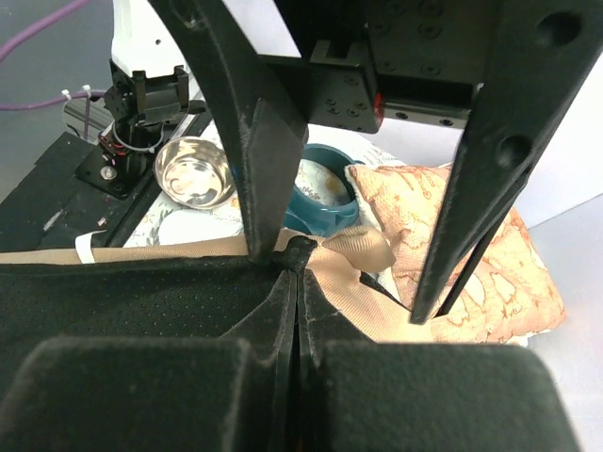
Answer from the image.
* **depth at point (x=85, y=83):** 54 cm
* **distance point (x=85, y=83) to point (x=15, y=201):** 21 cm
* **point (x=15, y=201) camera distance:** 43 cm
* **point (x=198, y=213) distance from lens:** 51 cm
* **spatial distance point (x=48, y=235) to point (x=198, y=213):** 18 cm
* **point (x=239, y=171) camera depth:** 15 cm
